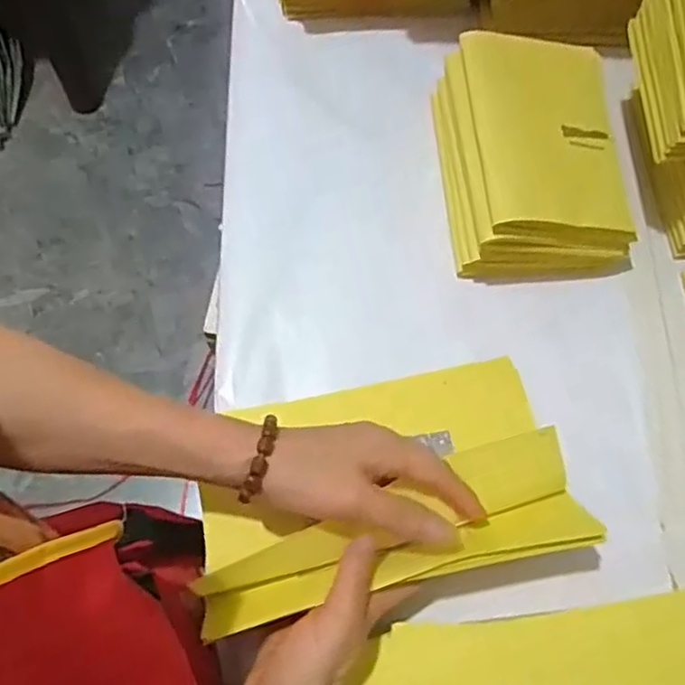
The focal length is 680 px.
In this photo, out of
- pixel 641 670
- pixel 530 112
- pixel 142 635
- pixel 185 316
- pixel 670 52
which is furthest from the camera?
pixel 185 316

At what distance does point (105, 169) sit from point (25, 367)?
4.556ft

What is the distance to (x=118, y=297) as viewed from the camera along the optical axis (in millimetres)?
1459

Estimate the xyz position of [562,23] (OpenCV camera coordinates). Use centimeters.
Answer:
(18.4, -26.8, 56.9)

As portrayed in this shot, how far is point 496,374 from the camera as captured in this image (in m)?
0.484

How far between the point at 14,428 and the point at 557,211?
13.91 inches

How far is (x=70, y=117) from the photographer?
5.477ft

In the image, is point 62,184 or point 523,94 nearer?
point 523,94

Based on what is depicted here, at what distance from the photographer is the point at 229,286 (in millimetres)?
503

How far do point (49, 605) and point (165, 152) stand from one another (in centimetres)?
153.2

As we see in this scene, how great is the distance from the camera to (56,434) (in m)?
0.339

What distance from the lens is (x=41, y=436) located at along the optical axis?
0.341 meters

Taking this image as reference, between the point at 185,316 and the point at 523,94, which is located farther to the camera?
the point at 185,316

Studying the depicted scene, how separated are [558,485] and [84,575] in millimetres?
284

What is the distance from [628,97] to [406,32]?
19.9 centimetres

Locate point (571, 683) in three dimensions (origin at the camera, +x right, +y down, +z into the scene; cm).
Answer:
(13.0, 19.4, 38.6)

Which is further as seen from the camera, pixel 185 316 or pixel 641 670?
pixel 185 316

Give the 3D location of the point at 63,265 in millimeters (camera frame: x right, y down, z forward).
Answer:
(-619, -172, 1510)

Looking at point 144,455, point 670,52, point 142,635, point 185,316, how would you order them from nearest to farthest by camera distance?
point 142,635
point 144,455
point 670,52
point 185,316

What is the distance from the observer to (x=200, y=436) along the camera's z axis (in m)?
0.346

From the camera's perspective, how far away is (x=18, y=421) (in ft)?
1.102

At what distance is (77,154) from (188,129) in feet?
0.887

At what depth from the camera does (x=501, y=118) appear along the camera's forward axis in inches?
18.88
